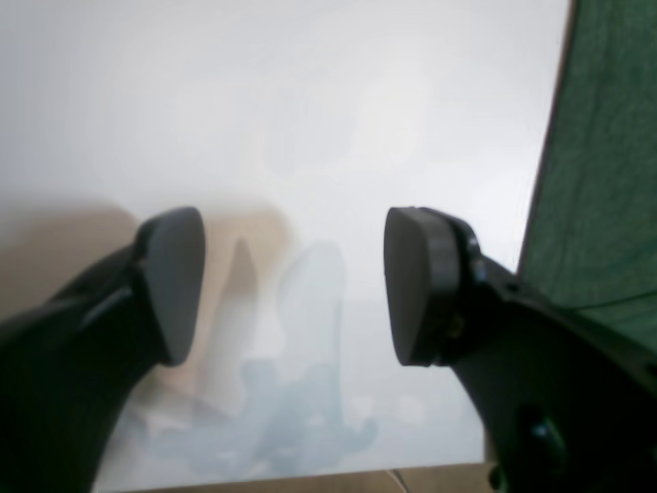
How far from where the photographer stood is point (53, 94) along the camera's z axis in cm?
13.8

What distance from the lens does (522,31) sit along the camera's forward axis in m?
0.155

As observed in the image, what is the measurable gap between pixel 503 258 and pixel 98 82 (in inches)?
7.11

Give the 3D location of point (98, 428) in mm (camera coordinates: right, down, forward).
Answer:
(-44, 35, 68)

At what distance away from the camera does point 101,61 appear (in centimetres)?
13.9

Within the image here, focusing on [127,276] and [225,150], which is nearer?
[127,276]

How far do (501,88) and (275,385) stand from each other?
0.511 ft

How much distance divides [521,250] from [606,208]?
0.042 metres

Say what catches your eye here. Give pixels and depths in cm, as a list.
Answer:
- t-shirt (629,172): 16.8 cm

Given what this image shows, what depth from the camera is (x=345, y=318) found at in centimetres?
16.0

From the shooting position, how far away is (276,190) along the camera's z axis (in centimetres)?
15.1

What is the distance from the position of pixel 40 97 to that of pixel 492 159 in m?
0.183

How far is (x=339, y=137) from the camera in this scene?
0.498ft

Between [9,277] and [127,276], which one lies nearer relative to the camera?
[127,276]

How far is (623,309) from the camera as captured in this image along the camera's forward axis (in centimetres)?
17.7

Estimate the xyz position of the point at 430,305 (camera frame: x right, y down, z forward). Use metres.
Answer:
(0.021, 0.012, 0.079)

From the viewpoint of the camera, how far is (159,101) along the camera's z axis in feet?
0.469
